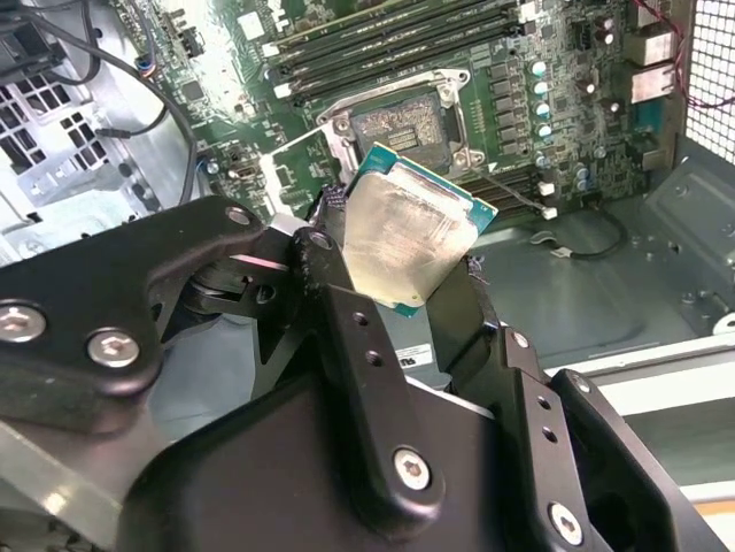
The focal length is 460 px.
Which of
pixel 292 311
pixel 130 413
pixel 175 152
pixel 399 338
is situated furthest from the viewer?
pixel 175 152

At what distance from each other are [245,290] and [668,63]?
0.277 m

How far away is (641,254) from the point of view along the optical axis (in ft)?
0.933

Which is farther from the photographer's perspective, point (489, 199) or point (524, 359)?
point (489, 199)

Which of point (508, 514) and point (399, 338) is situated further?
point (399, 338)

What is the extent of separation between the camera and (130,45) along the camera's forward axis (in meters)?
0.287

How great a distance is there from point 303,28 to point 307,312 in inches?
9.35

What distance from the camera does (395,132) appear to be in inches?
12.02

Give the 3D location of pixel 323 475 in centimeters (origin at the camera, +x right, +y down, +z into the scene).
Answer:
(-0.6, 2.8, 6.2)

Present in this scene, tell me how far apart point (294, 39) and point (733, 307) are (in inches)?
10.74

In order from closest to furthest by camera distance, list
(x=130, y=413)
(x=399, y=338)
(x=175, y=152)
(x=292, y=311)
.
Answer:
(x=130, y=413) < (x=292, y=311) < (x=399, y=338) < (x=175, y=152)

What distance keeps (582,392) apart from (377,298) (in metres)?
0.074

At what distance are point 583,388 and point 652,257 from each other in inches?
8.27

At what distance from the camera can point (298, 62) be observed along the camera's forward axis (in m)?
0.278

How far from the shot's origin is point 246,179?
33.0 centimetres

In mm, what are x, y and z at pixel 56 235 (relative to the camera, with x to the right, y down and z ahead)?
(-180, -23, 263)

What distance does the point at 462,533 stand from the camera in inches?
2.53

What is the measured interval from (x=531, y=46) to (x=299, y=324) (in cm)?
26.0

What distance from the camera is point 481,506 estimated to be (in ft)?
0.230

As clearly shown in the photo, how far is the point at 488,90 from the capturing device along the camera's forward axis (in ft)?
0.952

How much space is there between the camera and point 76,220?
0.258 m

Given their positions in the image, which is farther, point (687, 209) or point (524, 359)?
point (687, 209)

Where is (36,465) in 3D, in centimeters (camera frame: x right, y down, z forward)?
(-3.9, 2.3, 5.3)
